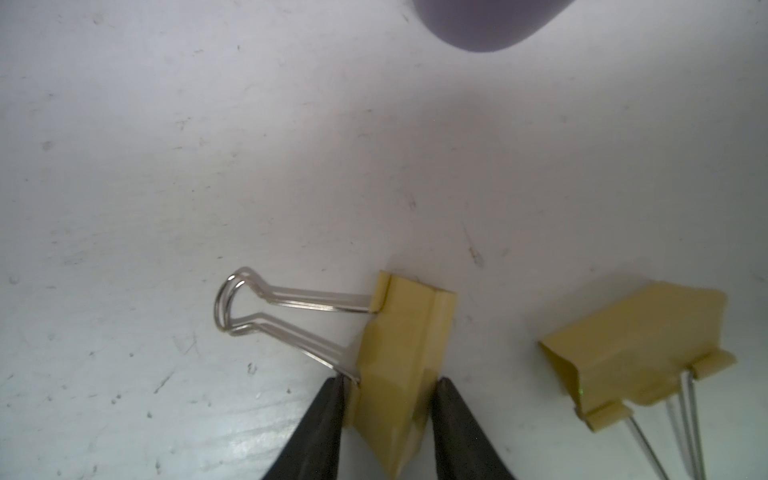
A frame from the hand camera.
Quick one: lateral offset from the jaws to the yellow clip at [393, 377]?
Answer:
Maybe 0.2 centimeters right.
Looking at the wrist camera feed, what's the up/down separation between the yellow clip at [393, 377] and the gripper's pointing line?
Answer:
Move 1.7 centimeters up.
